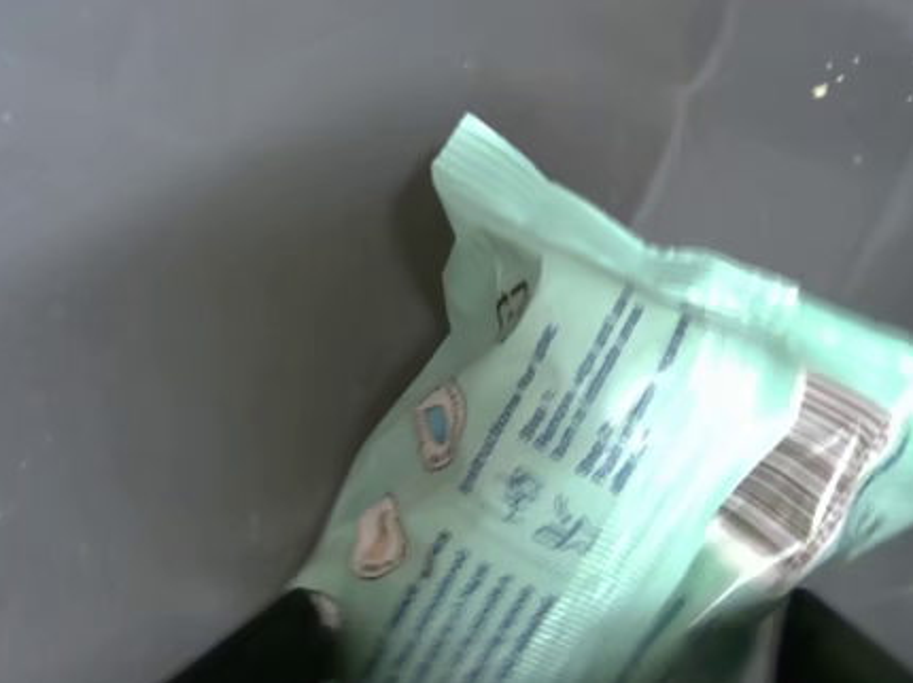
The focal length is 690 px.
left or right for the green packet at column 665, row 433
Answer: Right.
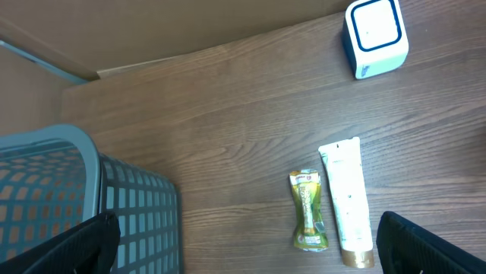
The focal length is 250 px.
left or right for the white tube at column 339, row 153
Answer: Right.
